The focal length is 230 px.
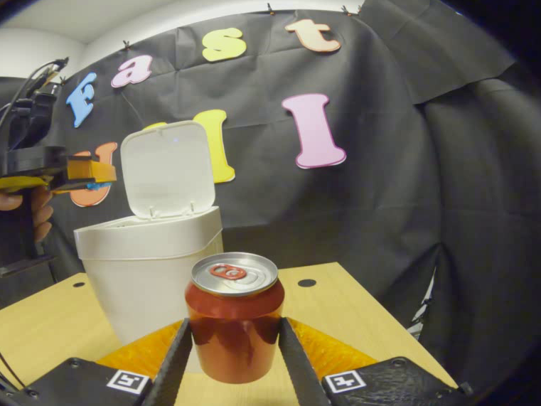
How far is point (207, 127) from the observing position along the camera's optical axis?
2.512 ft

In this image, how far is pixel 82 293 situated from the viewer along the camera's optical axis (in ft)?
1.751

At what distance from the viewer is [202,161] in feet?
1.350

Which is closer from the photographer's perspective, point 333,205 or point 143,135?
point 143,135

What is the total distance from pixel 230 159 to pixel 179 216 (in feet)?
1.298

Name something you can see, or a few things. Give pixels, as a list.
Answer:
- worktop (43, 326)

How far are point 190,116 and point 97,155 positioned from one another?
48.2 cm

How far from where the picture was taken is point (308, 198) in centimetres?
74.0

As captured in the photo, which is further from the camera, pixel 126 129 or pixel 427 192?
pixel 126 129

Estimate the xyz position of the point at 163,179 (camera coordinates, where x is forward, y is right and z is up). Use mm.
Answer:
(414, -212, 57)

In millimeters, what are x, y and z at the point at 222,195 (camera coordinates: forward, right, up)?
(765, -162, 32)

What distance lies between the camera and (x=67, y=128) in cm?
78.4

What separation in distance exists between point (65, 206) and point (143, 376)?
1.174m

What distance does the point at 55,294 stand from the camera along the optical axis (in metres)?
0.485

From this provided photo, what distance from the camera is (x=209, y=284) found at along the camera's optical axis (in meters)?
0.107

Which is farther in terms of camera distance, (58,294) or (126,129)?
(126,129)

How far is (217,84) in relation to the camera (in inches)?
30.61

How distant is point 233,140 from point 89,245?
2.060ft
